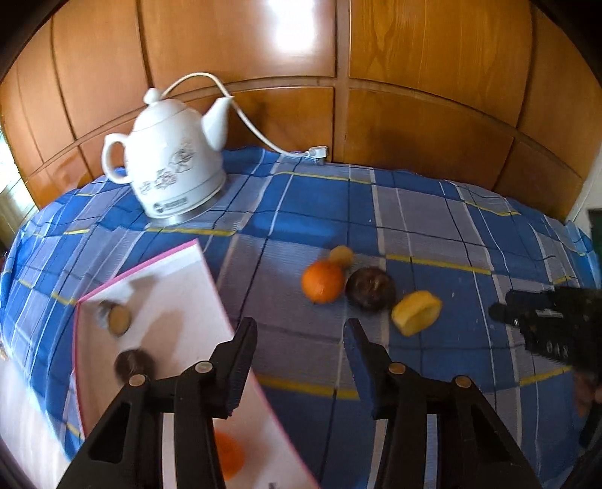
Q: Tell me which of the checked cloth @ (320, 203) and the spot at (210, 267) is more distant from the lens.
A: The checked cloth @ (320, 203).
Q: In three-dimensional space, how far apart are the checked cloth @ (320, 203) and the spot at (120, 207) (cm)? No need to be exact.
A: 37 centimeters.
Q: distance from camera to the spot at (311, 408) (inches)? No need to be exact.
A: 6 inches.
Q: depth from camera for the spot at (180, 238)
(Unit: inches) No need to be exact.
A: 11 inches.
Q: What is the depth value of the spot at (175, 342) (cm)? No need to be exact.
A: 19 centimeters.
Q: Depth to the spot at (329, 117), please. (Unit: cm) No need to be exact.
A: 35 centimeters.
